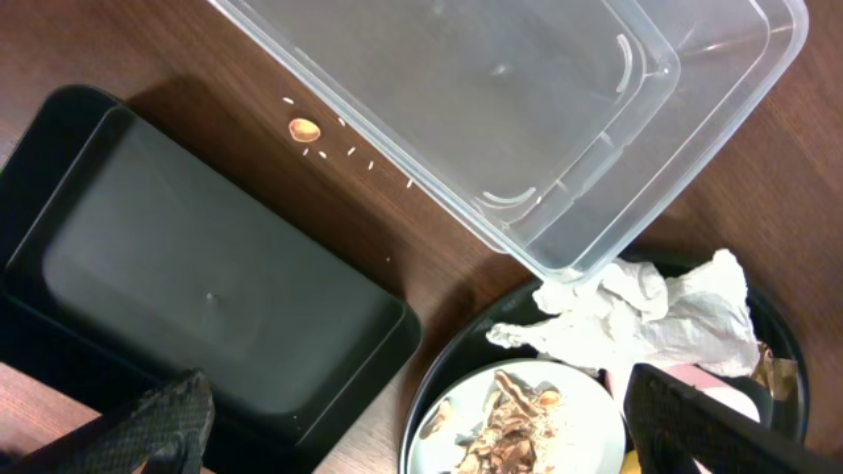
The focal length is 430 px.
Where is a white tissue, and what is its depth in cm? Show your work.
Pixel: (636, 316)
Opposite edges: (623, 261), (623, 369)
Size in pixels = 369 − 261 = 108 px
Real size ≈ 8.2 cm
Depth = focal length × real size / size in pixels = 430 × 8.2 / 108 = 32.6 cm
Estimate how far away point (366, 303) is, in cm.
33.2
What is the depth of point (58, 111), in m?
0.255
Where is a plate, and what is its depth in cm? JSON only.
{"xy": [593, 439], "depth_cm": 36.6}
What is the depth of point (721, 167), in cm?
33.7
